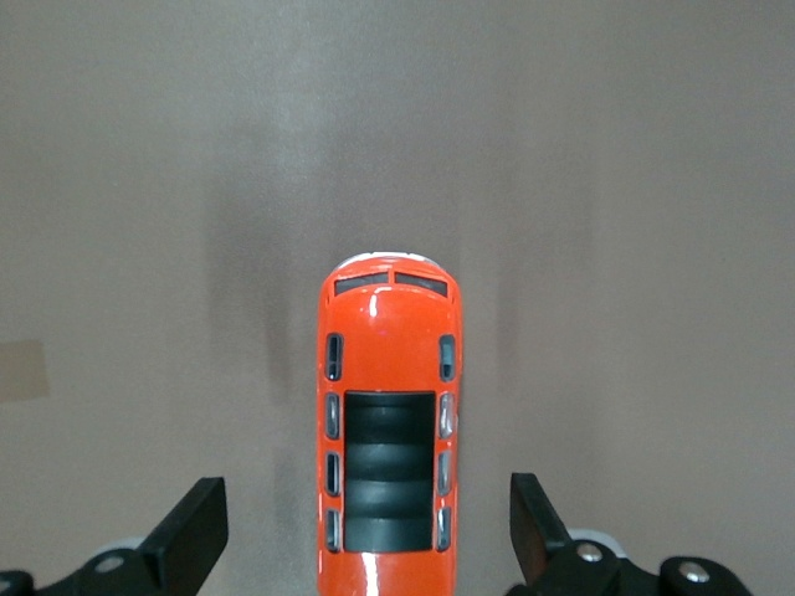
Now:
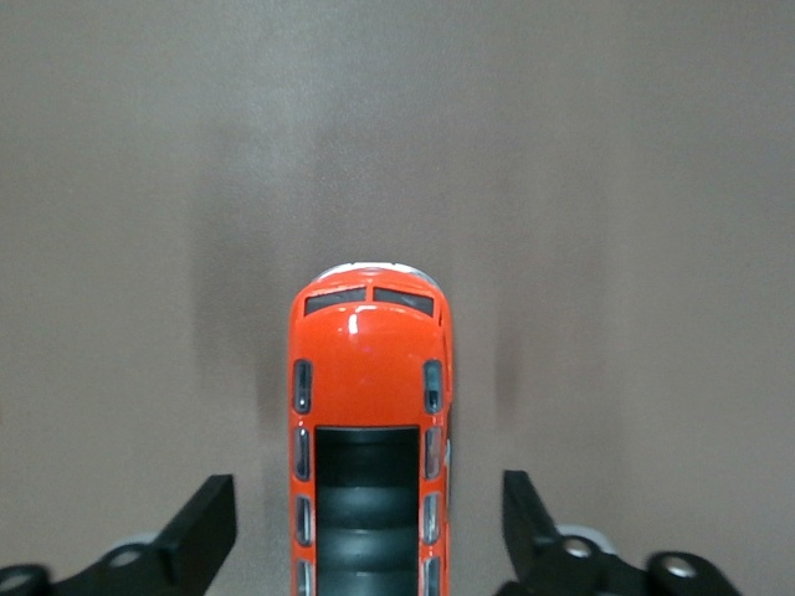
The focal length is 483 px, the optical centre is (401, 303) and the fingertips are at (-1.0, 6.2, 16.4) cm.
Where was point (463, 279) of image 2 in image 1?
[469, 269]
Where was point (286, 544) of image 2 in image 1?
[307, 505]
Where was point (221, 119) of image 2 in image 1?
[253, 121]
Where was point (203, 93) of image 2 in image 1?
[236, 98]
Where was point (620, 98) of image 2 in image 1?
[611, 108]
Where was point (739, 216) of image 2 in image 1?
[718, 215]
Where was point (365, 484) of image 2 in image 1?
[388, 441]
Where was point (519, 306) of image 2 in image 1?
[519, 293]
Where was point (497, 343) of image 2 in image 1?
[498, 326]
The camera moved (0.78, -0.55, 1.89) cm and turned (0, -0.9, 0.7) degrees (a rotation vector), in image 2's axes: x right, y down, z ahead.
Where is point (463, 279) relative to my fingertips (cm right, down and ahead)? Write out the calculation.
In image 1: (469, 269)
Lens distortion: small
Corrected for the turn = (469, 269) rotated by (0, 0.9, -0.7) degrees = (476, 268)
Shift in x = 476 - 463 = 13 px
Pixels from centre = 476 - 401 = 75 px
Depth = (focal length * move right - pixels from centre * move ahead) / shift = (483 * 0.78 - 75 * 1.89) / 13 = (376.74 - 141.75) / 13 = 234.99 / 13 = 18.1 cm
Right of the camera = (x - centre x) * depth / focal length = (463 - 401) * 18.1 / 483 = 2.3 cm
Down from the camera = (y - centre y) * depth / focal length = (279 - 303) * 18.1 / 483 = -0.9 cm
From the fingertips = (right, down, depth) - fingertips = (2.3, -0.9, 18.1) - (-1.0, 6.2, 16.4) = (3.3, -7.1, 1.7) cm
Would closing now pinch that exact spot? no
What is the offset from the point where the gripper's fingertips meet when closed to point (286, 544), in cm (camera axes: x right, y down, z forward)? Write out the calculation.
In image 1: (307, 505)
Lens distortion: small
Corrected for the turn = (307, 505) rotated by (0, 0.9, -0.7) degrees = (317, 506)
Shift in y = 506 - 544 = -38 px
Pixels from centre = 506 - 303 = 203 px
Depth = (focal length * move down - pixels from centre * move ahead) / shift = (483 * (-0.55) - 203 * 1.89) / (-38) = (-265.65 - 383.67) / (-38) = -649.32 / (-38) = 17.1 cm
Right of the camera = (x - centre x) * depth / focal length = (286 - 401) * 17.1 / 483 = -4.1 cm
Down from the camera = (y - centre y) * depth / focal length = (544 - 303) * 17.1 / 483 = 8.5 cm
From the fingertips = (right, down, depth) - fingertips = (-4.1, 8.5, 17.1) - (-1.0, 6.2, 16.4) = (-3.1, 2.3, 0.7) cm
Would closing now pinch that exact spot? no
